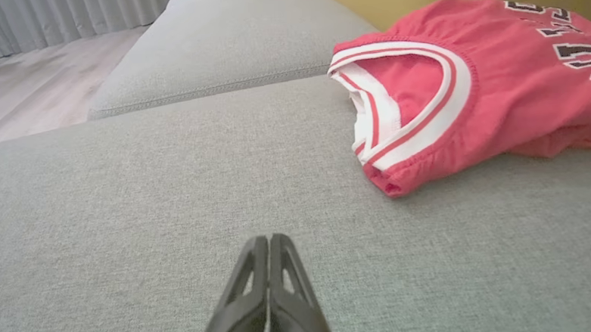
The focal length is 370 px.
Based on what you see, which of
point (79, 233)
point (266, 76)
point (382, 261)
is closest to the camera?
point (382, 261)

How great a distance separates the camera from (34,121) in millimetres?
1662

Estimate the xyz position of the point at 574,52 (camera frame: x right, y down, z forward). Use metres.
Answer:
(0.176, -0.071, 0.257)

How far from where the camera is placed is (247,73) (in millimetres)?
614

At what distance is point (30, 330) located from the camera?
16.9cm

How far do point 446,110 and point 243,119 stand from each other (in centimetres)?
17.7

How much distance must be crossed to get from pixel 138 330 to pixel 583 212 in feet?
0.779

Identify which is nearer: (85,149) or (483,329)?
(483,329)

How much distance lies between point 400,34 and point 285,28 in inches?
17.76

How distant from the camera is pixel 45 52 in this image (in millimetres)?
3216

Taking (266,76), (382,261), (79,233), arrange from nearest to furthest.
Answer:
(382,261) → (79,233) → (266,76)

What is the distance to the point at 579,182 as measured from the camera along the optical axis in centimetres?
22.6

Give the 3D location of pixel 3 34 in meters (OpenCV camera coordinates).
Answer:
(-2.670, -1.217, 3.334)

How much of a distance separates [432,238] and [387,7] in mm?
673

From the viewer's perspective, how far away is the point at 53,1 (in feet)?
10.812

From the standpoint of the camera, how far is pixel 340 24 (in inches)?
28.37

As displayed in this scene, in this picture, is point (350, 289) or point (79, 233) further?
point (79, 233)

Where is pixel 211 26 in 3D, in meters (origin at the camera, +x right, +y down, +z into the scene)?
(-0.184, -0.300, 0.844)

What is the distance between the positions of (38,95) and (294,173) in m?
2.325

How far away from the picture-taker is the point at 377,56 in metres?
0.313

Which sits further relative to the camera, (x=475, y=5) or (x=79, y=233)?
(x=475, y=5)

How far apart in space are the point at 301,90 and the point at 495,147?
0.704 ft

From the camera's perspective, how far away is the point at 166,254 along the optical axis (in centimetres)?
20.4
